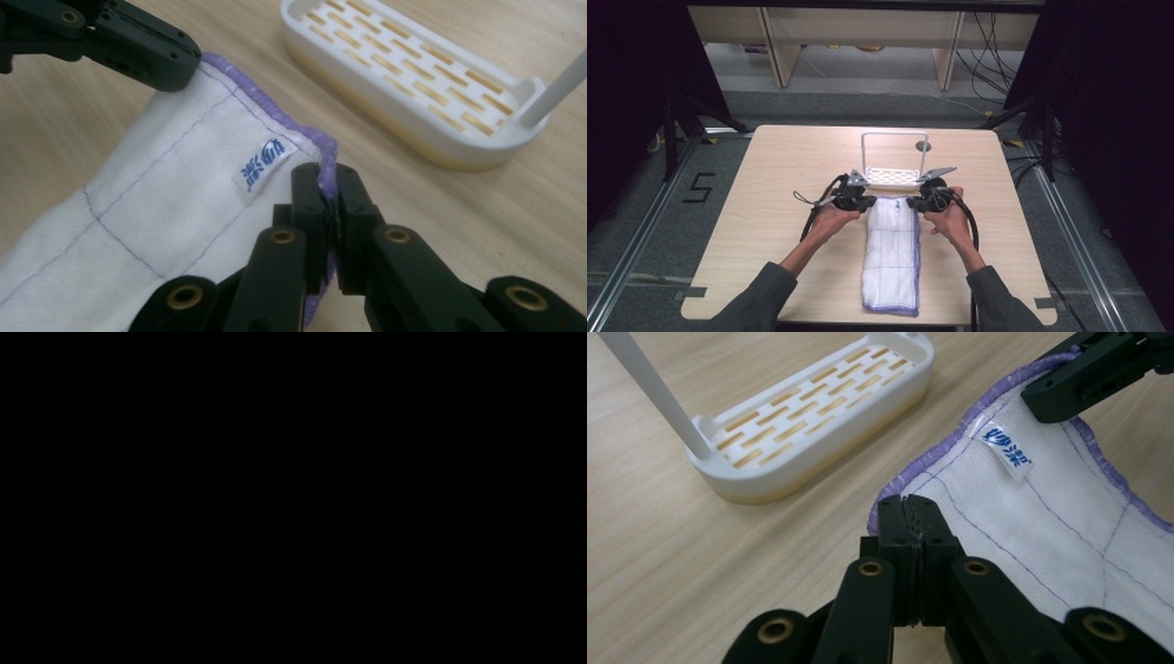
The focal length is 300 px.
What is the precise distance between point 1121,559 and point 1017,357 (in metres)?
0.18

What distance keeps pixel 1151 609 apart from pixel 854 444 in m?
0.16

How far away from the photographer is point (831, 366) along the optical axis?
20.8 cm

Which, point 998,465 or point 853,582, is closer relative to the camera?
point 853,582

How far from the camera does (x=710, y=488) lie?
169mm

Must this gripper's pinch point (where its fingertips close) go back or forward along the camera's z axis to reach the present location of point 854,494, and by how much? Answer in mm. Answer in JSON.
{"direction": "forward", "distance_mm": 56}

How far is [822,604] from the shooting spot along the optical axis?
138mm

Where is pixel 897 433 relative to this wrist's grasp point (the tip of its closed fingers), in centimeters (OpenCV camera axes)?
(0.2, -4.9, 8.0)

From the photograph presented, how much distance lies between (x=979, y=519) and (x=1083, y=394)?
0.07m

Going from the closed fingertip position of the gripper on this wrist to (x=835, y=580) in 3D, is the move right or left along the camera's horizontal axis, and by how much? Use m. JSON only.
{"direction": "left", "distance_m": 0.031}

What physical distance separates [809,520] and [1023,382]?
11.9cm

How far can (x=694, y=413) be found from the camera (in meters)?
0.20

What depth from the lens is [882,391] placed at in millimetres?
178

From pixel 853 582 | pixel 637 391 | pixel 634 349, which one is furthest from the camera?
pixel 637 391

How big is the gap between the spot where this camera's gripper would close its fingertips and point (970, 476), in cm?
3.0

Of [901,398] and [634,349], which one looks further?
[901,398]

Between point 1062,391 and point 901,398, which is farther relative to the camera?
point 901,398

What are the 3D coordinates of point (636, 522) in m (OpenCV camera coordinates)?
(-0.129, 0.013, 0.157)

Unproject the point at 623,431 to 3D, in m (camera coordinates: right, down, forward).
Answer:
(-0.164, -0.043, 0.190)

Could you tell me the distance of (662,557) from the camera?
0.483 feet

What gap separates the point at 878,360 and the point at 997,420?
0.12 m

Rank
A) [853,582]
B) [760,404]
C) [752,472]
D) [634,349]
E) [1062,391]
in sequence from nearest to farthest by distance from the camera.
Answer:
[853,582] → [634,349] → [1062,391] → [752,472] → [760,404]

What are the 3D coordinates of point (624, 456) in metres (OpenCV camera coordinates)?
(-0.154, -0.026, 0.180)

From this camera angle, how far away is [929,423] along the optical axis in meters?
0.20

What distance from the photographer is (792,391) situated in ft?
0.64

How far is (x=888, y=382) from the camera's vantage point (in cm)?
20.1
